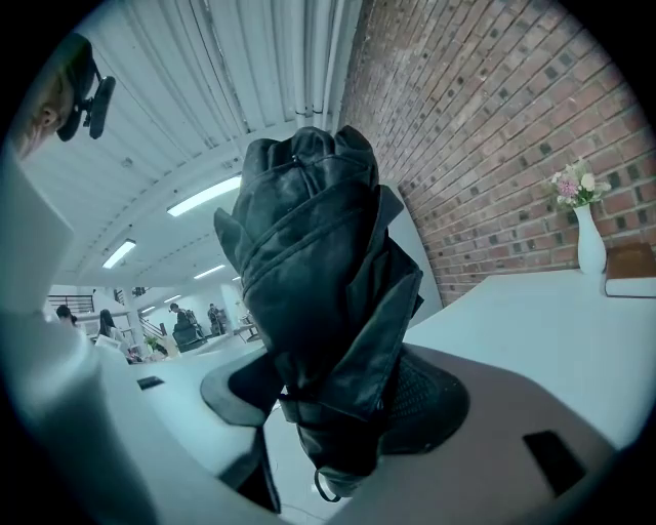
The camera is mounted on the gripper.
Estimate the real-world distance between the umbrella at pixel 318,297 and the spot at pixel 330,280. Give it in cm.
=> 0.9 cm
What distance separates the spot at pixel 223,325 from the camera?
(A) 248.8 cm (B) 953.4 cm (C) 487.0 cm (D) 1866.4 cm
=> C
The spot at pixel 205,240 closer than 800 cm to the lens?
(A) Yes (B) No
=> A
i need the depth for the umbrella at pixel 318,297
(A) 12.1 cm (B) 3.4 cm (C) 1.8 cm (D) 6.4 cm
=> D
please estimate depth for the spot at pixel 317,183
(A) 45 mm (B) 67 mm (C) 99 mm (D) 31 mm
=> B
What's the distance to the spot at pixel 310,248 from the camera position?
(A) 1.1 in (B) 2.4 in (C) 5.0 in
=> B
